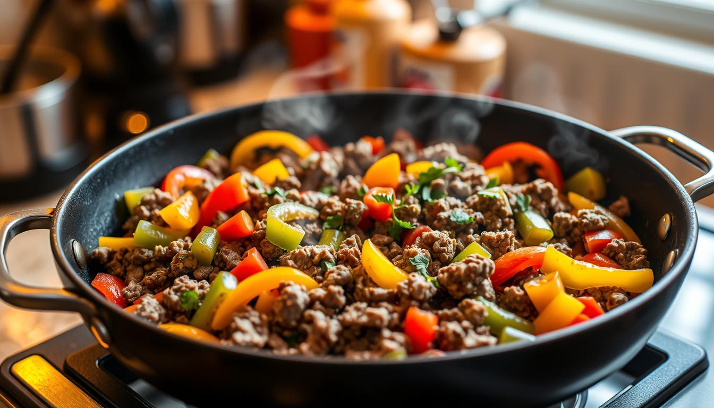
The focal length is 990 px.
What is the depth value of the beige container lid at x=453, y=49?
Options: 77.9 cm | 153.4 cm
77.9 cm
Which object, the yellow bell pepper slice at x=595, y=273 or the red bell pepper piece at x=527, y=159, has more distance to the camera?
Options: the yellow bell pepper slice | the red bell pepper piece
the red bell pepper piece
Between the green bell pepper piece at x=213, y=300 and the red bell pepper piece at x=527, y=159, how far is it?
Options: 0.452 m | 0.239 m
0.239 m
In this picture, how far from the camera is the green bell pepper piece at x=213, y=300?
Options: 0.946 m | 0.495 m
0.495 m
